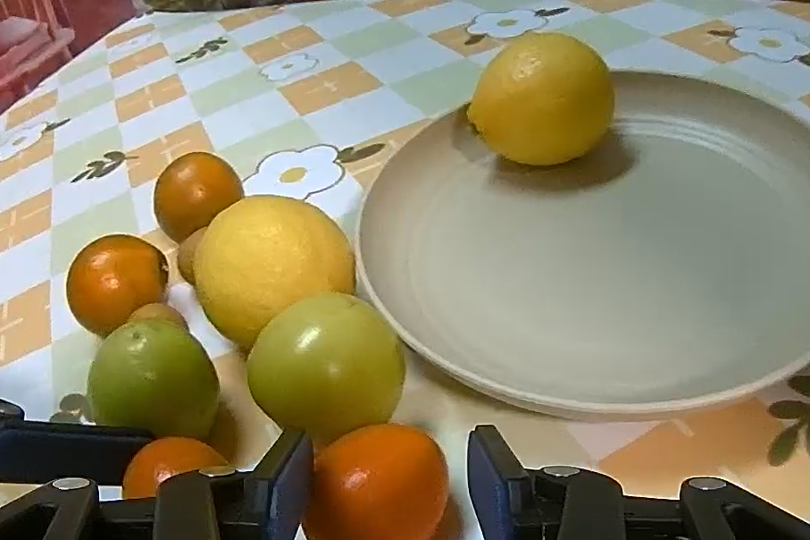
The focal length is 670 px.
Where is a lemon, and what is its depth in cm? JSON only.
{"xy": [542, 105], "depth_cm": 25.4}
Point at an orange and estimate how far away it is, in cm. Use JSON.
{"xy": [383, 481], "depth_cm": 15.5}
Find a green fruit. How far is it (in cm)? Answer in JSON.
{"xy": [150, 376], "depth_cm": 19.6}
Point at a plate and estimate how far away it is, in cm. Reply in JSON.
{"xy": [666, 271], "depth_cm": 22.7}
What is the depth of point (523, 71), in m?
0.26
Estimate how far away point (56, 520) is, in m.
0.08
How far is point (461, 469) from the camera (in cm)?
19.3
